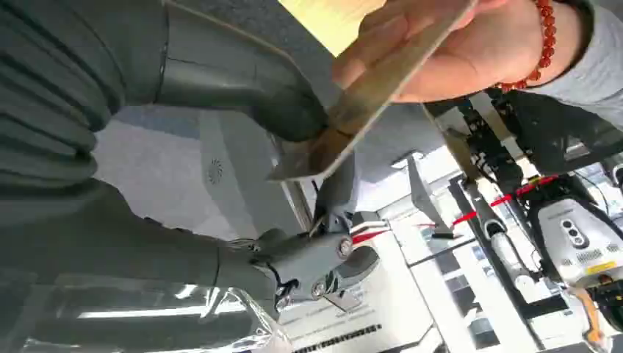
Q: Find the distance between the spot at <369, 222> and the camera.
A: Around 532.1 centimeters.
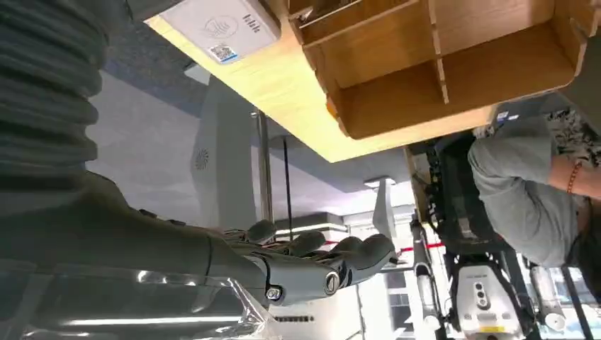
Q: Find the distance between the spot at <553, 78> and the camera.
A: Around 24.8 centimeters.
